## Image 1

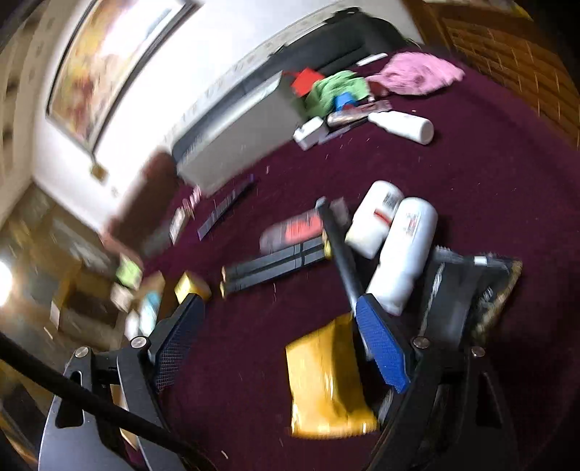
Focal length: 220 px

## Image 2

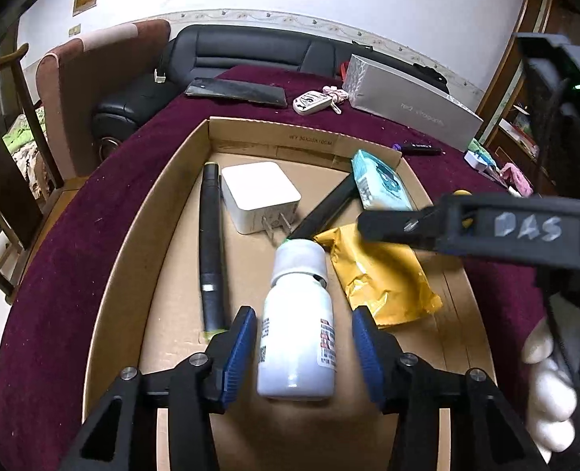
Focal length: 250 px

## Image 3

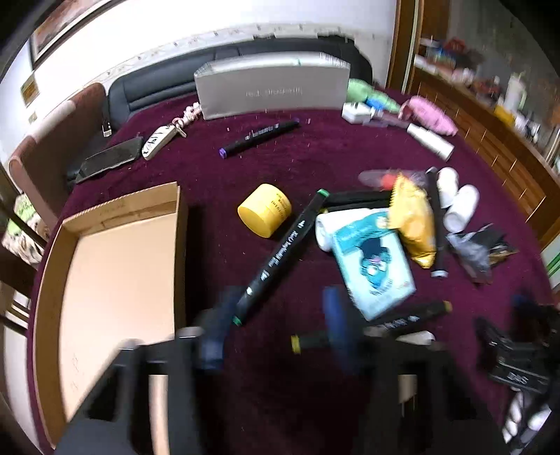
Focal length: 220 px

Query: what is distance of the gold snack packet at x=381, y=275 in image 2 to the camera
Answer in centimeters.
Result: 12.5 cm
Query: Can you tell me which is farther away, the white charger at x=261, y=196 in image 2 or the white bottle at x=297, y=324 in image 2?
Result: the white charger
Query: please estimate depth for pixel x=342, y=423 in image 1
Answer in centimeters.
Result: 8.7 cm
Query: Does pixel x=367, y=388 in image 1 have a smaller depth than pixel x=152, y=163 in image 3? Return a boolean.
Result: true
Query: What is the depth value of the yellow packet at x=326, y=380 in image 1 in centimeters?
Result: 10.5 cm
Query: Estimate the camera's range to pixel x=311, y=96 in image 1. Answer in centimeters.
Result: 39.6 cm
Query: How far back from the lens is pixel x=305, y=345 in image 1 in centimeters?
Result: 12.7 cm
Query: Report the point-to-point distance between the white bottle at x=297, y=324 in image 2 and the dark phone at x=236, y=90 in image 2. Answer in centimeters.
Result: 34.8 cm
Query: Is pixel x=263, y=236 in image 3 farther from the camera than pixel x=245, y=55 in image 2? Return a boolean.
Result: false
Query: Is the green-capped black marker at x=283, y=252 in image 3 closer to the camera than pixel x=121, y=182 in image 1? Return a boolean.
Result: true
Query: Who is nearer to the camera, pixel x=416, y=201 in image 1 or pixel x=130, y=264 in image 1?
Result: pixel x=416, y=201 in image 1
